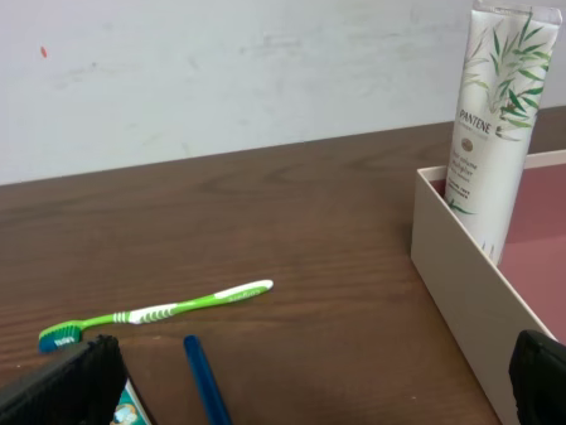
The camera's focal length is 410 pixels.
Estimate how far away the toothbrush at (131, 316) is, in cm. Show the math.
Actual size ≈ 18.1 cm
Endpoints: (39, 342), (267, 280)
Size in the image = sqrt((267 - 39)^2 + (342 - 280)^2) = 236 px
Depth = focal length * actual size / size in the image = 410 * 18.1 / 236 = 31.4 cm
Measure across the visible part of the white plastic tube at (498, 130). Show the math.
Actual size ≈ 4.8 cm
Endpoints: (455, 124), (530, 136)
Size in the image = sqrt((530 - 455)^2 + (136 - 124)^2) = 76 px
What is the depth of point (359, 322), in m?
0.317
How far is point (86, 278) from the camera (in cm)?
38.5
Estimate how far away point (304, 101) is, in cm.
59.1
